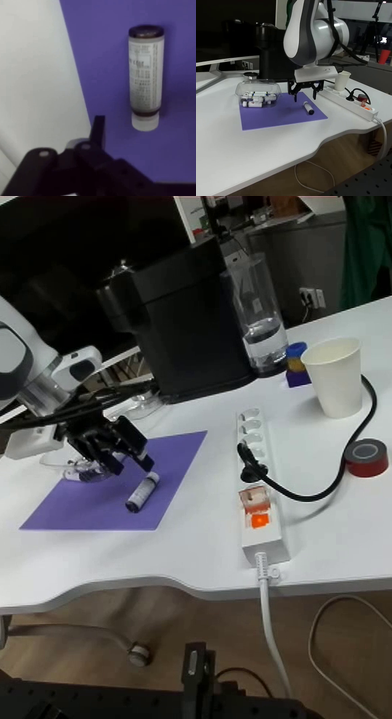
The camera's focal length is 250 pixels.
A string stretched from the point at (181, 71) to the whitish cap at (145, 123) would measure 4.9 centimeters.
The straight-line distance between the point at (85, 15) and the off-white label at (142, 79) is 6.2 centimeters.
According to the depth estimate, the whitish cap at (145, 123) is 19.1 centimeters from the camera.
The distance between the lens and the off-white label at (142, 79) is 17.1 centimeters.
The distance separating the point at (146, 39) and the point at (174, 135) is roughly 9.9 centimeters.
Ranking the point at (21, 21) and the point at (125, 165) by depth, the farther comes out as the point at (21, 21).
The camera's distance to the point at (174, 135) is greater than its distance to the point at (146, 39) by 5.8 centimeters.
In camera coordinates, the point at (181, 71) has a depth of 18.3 centimeters.
